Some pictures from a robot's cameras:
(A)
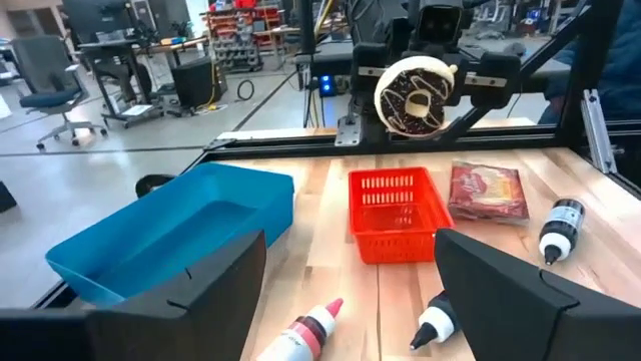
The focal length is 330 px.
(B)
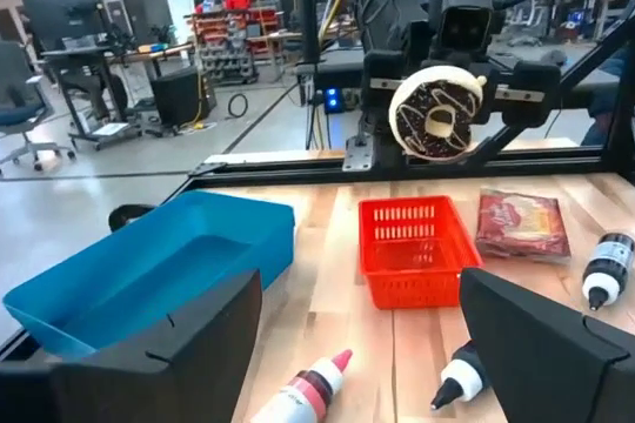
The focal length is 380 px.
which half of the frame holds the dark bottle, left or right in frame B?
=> right
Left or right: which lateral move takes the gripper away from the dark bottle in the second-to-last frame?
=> left
